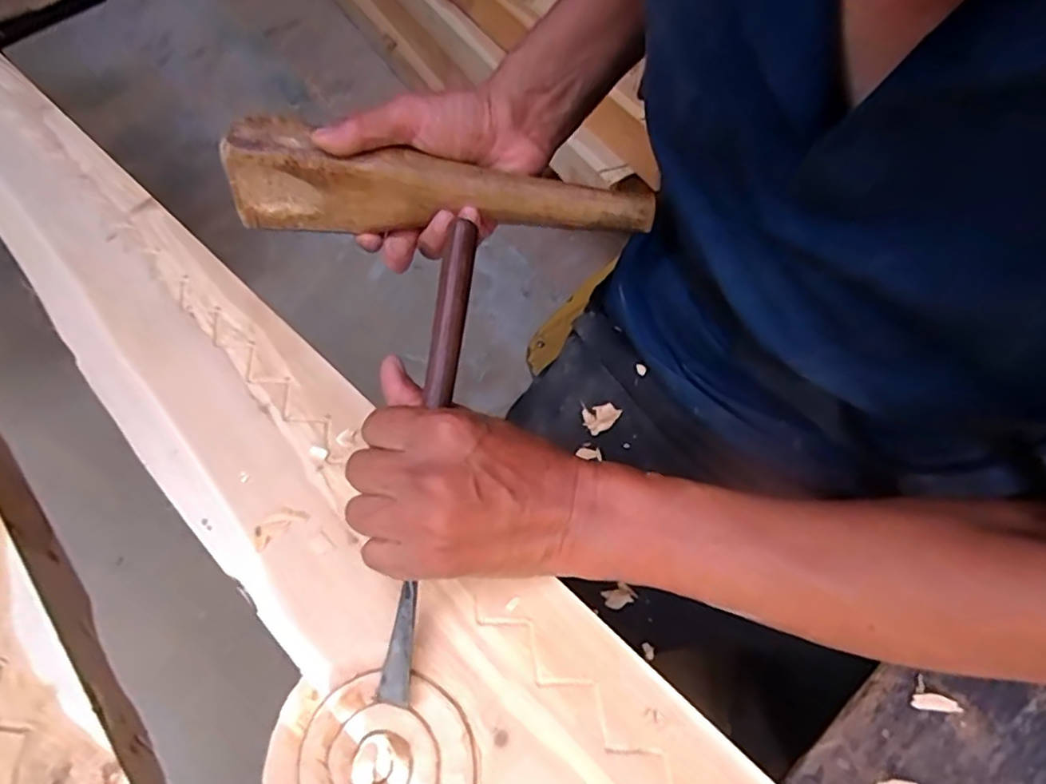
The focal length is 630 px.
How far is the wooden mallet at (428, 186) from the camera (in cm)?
42.0
